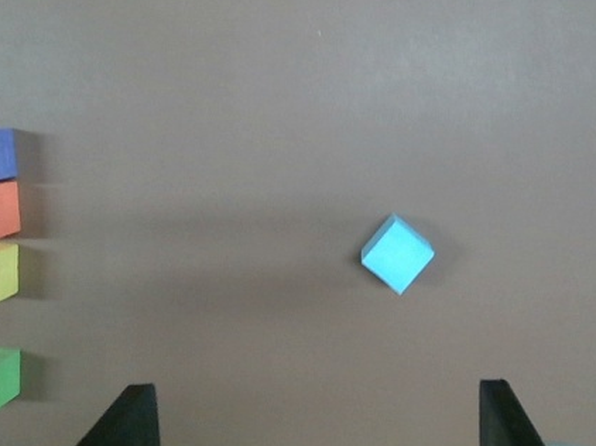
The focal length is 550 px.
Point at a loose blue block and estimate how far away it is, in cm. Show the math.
Location: (397, 253)
Edge pixels: (373, 235), (419, 273)
Apparent span = √((419 - 373)² + (273 - 235)²) = 60 px
Real span ≈ 6.7 cm
Depth = focal length · real span / apparent span = 550 · 6.7 / 60 = 61.4 cm
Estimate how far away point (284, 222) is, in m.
0.668
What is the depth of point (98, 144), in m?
0.657
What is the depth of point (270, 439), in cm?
70.4
